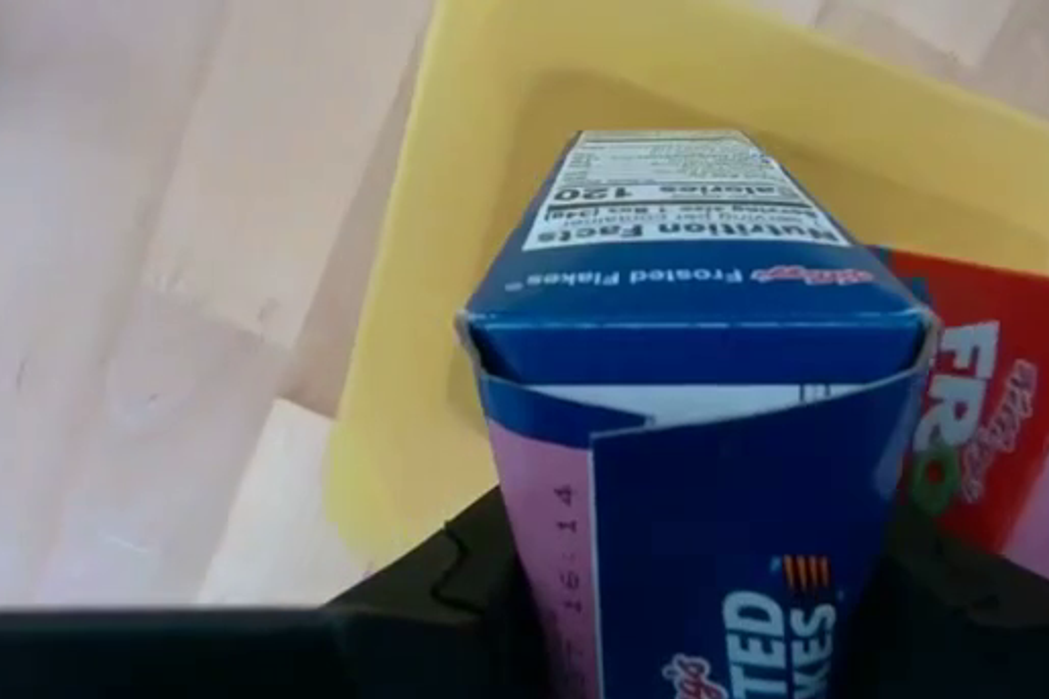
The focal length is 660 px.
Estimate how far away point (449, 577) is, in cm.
6.4
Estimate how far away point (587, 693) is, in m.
0.071
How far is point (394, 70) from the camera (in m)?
0.178
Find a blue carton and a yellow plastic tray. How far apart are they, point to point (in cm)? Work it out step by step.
Blue carton: pixel (697, 339), depth ≈ 5.5 cm
Yellow plastic tray: pixel (952, 180), depth ≈ 19.0 cm
Gap in the image plane ≈ 10.4 cm
Depth gap = 19.0 - 5.5 = 13.5 cm
Total distance = sqrt(gap in the image plane^2 + depth gap^2) = sqrt(10.4^2 + 13.5^2) = 17.0 cm
